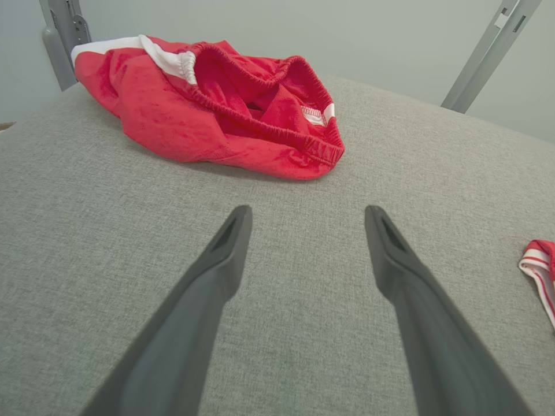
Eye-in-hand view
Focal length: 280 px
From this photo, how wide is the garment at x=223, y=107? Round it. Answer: 4 in
